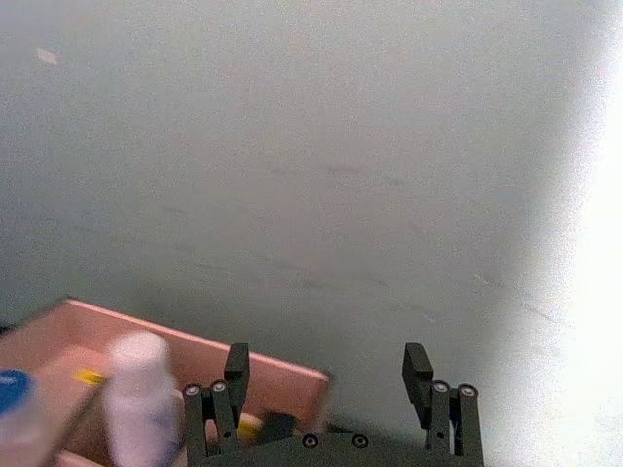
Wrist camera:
Operator: How far does the spot at pixel (46, 92) lie from the point of view of this shot?
Robot: about 38.8 cm
Operator: Could you estimate how far the spot at pixel (88, 279) is from the camera?
Robot: about 47.0 cm
Operator: What is the depth value of the spot at pixel (239, 204)?
Robot: about 38.0 cm
Operator: The spot at pixel (346, 61) — depth?
Robot: about 30.9 cm
Operator: How long would a straight line from the spot at pixel (132, 299) to the spot at pixel (210, 212) be?
Robot: about 16.8 cm
